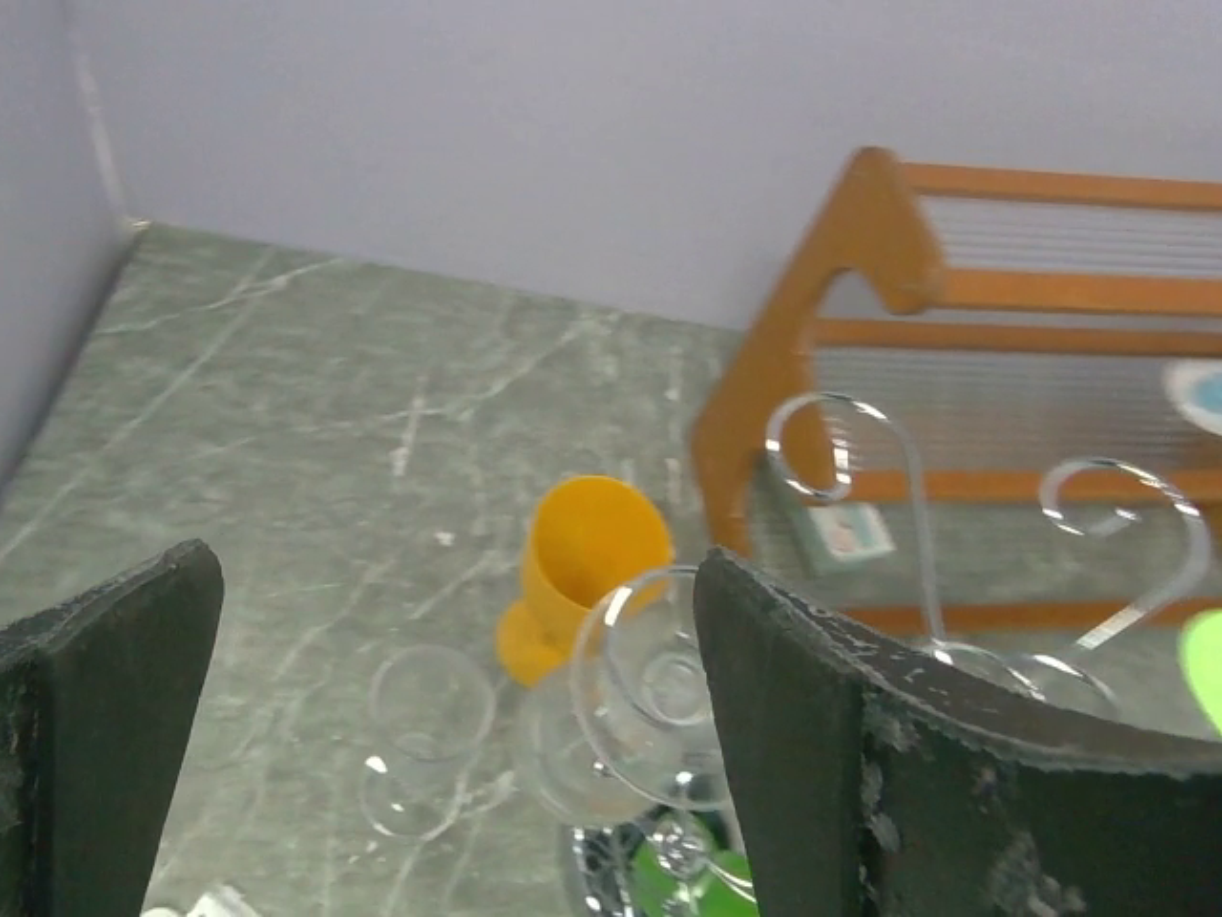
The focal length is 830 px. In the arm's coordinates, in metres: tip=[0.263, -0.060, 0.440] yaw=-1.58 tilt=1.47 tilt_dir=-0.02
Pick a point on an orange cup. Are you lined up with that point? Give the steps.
Orange cup: at (596, 539)
Spot straight below the gripper: (377, 872)
Gap right in the image: about 0.117 m
Gap up in the image: about 0.178 m
Image right, in the arm's axes = (cos(yaw), sin(yaw)) = (cos(-1.58), sin(-1.58)) = (-0.009, -1.000)
Image up, in the arm's axes = (-sin(yaw), cos(yaw)) = (1.000, -0.009)
Move = gap right * image right + gap up * image up = 0.117 * (-0.009, -1.000) + 0.178 * (1.000, -0.009) = (0.177, -0.119) m
Target = tip + move = (0.263, -0.060) + (0.177, -0.119) = (0.440, -0.179) m
Distance to move = sqrt(0.177^2 + (-0.119)^2) = 0.213 m
Lined up (within 0.02 m)? 0.213 >= 0.02, so no
